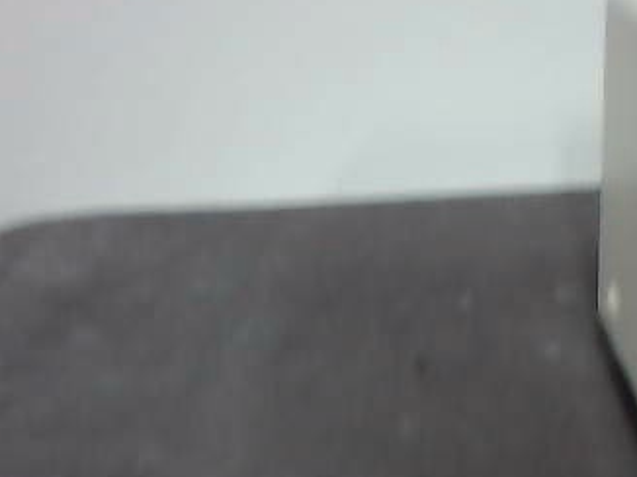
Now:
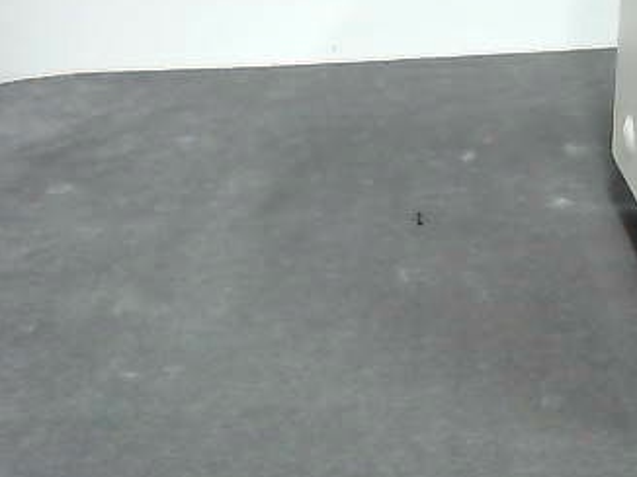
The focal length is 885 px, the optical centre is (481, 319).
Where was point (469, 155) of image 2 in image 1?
[467, 300]
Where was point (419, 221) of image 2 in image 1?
[420, 370]
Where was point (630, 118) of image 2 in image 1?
[613, 288]
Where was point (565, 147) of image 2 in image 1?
[555, 292]
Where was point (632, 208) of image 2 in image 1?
[618, 362]
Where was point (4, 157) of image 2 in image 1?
[31, 301]
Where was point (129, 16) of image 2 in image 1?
[150, 162]
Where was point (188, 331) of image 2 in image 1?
out of view
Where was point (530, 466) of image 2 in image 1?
out of view
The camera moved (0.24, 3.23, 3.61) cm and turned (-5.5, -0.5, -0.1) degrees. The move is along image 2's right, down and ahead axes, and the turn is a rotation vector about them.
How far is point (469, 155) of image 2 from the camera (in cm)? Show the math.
In image 1: (467, 300)
Lens distortion: small
With the camera's turn undone = (467, 300) rotated by (5.5, 0.5, 0.1) degrees = (475, 215)
Shift in y = 215 - 155 = 60 px
Pixels from centre = 215 - 319 = -104 px
Depth = (focal length × move down - pixels from centre × move ahead) / shift = (885 × 3.23 - (-104) × 3.61) / 60 = (2858.55 - (-375.44)) / 60 = 3233.99 / 60 = 53.9 cm
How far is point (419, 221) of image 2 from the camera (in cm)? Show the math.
In image 1: (420, 370)
Lens distortion: small
With the camera's turn undone = (420, 370) rotated by (5.5, 0.5, 0.1) degrees = (428, 285)
Shift in y = 285 - 221 = 64 px
Pixels from centre = 285 - 319 = -34 px
Depth = (focal length × move down - pixels from centre × move ahead) / shift = (885 × 3.23 - (-34) × 3.61) / 64 = (2858.55 - (-122.74)) / 64 = 2981.29 / 64 = 46.6 cm
